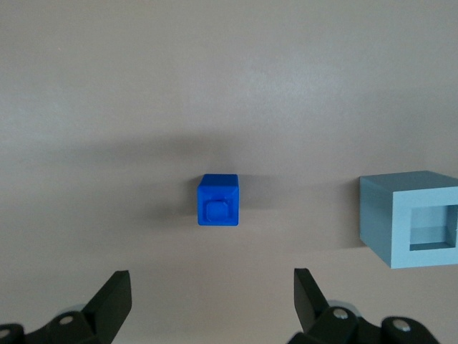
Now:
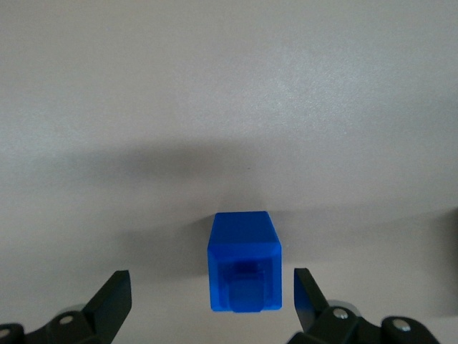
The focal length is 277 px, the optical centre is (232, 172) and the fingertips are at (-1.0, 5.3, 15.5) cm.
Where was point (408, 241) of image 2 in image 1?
[325, 198]
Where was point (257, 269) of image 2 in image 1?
[224, 200]
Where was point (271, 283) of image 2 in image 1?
[232, 209]
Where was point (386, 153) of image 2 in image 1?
[314, 141]
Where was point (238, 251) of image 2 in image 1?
[215, 190]
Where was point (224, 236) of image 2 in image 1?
[207, 183]
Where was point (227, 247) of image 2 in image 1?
[209, 188]
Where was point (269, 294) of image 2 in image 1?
[230, 216]
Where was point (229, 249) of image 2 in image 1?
[210, 189]
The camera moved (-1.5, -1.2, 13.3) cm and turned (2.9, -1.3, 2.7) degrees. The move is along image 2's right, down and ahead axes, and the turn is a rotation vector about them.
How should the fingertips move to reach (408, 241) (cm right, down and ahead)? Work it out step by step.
Same point in image 1: (325, 198)
Lens distortion: small
With the camera's turn undone = (325, 198) rotated by (-2.9, 1.3, -2.7) degrees = (334, 208)
Disparity in x = 334 - 408 = -74 px
Pixels from centre = 334 - 232 = 102 px
Depth = (focal length · move right - pixels from centre · move ahead) / disparity = (277 · (-1.5) - 102 · 13.3) / (-74) = (-415.5 - 1356.6) / (-74) = -1772.1 / (-74) = 23.9 cm
Right of the camera ≈ 15.5 cm
Down from the camera ≈ 6.0 cm
Offset = (right, down, depth) - fingertips = (15.5, 6.0, 23.9) - (-1.0, 5.3, 15.5) = (16.5, 0.7, 8.4) cm
Between the fingers? no
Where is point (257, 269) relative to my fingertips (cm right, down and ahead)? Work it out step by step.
Same point in image 1: (224, 200)
Lens distortion: small
With the camera's turn undone = (224, 200) rotated by (-2.9, 1.3, -2.7) degrees = (232, 214)
Disparity in y = 214 - 269 = -55 px
Pixels from centre = 214 - 172 = 42 px
Depth = (focal length · move down - pixels from centre · move ahead) / disparity = (277 · (-1.2) - 42 · 13.3) / (-55) = (-332.4 - 558.6) / (-55) = -891 / (-55) = 16.2 cm
Right of the camera = (x - centre x) · depth / focal length = (257 - 232) · 16.2 / 277 = 1.5 cm
Down from the camera = (y - centre y) · depth / focal length = (269 - 172) · 16.2 / 277 = 5.7 cm
Offset = (right, down, depth) - fingertips = (1.5, 5.7, 16.2) - (-1.0, 5.3, 15.5) = (2.5, 0.4, 0.7) cm
Between the fingers? maybe
